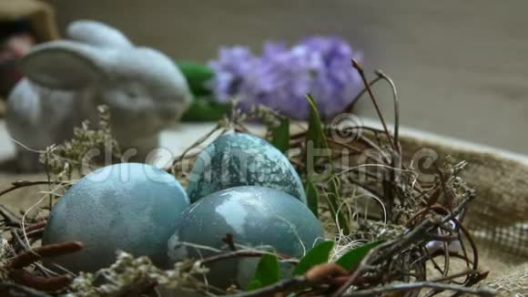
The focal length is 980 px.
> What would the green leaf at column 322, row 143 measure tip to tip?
around 0.057 metres
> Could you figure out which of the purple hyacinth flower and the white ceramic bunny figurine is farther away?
the purple hyacinth flower
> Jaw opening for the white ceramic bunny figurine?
around 0.103 metres
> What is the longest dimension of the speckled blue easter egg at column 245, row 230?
around 0.050 metres
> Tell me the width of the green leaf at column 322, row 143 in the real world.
around 0.010 metres
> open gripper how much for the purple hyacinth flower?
around 0.055 metres
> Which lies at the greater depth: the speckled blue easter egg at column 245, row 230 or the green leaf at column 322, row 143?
the green leaf
